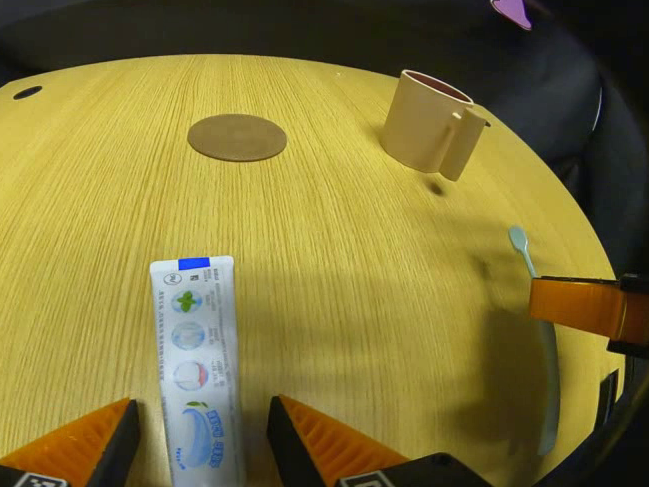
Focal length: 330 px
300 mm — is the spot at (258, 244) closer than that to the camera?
Yes.
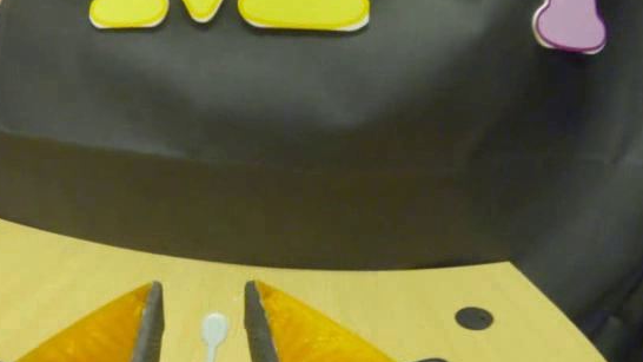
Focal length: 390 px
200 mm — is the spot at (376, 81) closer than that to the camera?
No.
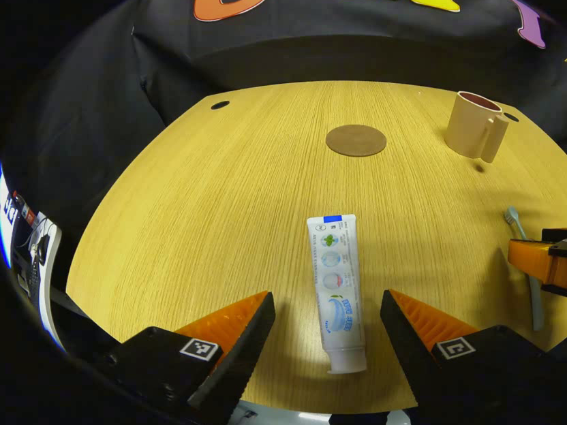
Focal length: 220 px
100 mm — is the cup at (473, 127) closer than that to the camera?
No.
